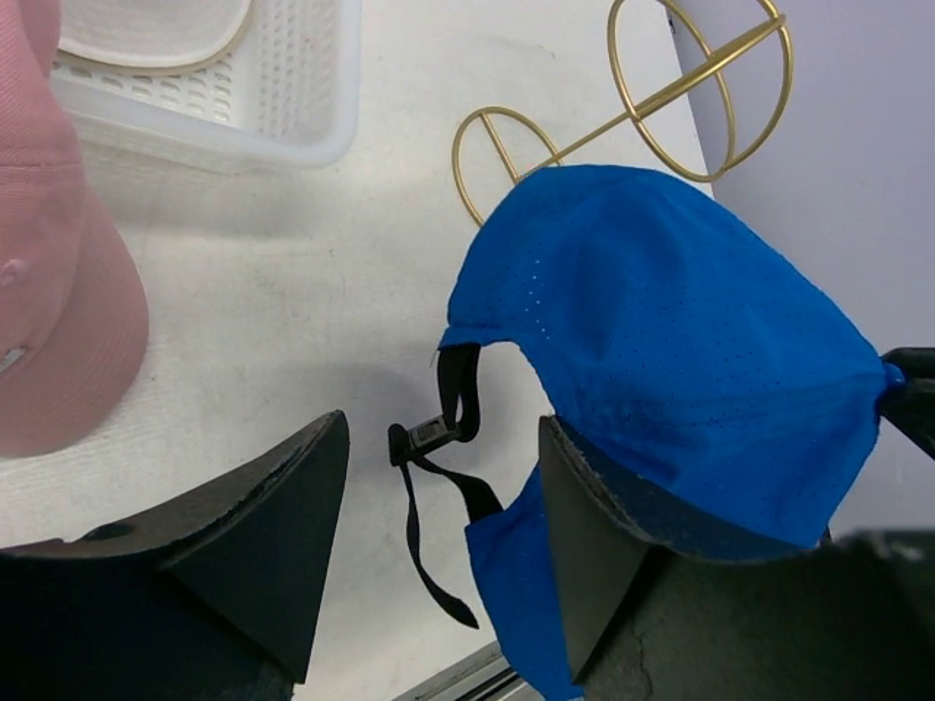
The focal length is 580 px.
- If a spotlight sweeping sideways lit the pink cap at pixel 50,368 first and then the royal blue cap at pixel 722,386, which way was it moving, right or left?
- Right.
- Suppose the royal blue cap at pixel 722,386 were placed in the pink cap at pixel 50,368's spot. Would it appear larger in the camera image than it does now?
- No.
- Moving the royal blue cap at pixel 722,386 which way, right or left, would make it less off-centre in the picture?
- Left.
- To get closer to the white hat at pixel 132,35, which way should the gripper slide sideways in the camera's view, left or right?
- Left.
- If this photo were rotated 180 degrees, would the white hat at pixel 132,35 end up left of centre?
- No.
